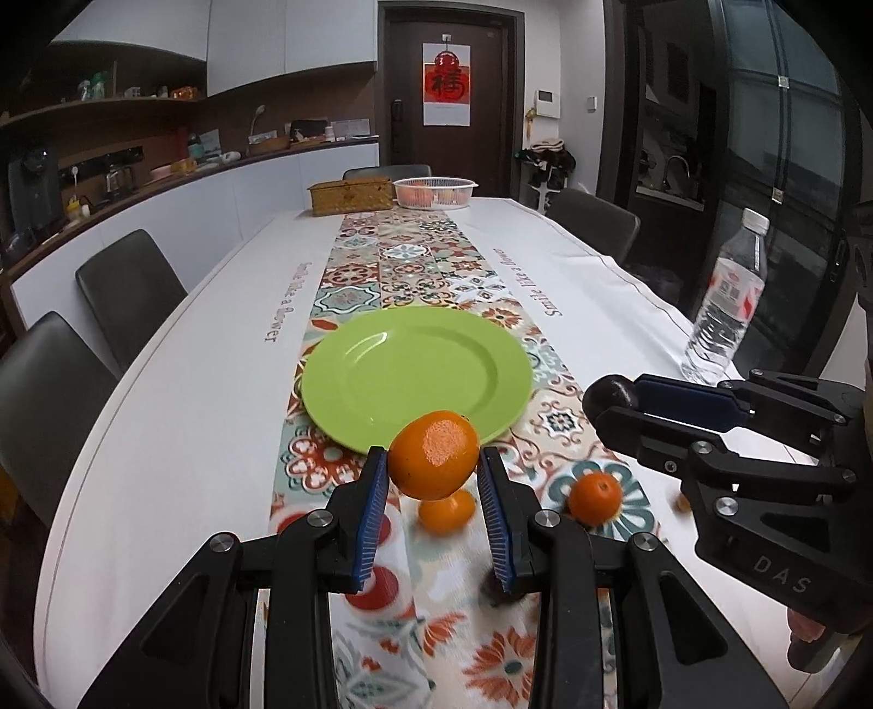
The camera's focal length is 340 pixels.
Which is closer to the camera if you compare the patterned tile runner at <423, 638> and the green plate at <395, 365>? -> The patterned tile runner
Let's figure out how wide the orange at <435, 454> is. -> 34 mm
